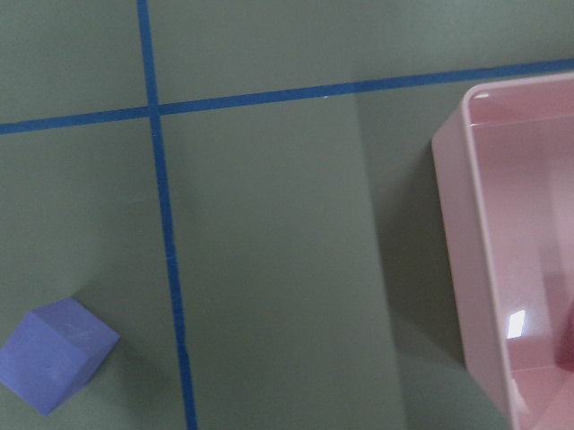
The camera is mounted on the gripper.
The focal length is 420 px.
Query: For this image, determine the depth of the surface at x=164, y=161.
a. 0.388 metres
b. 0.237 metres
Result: a. 0.388 metres
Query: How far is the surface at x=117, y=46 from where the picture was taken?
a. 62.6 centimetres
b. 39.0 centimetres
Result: b. 39.0 centimetres
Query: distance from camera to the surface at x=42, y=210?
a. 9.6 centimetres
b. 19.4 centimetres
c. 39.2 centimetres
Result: c. 39.2 centimetres
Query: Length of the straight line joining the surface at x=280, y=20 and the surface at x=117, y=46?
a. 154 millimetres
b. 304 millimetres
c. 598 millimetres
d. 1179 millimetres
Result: a. 154 millimetres
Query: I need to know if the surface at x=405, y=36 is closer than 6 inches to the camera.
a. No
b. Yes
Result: a. No
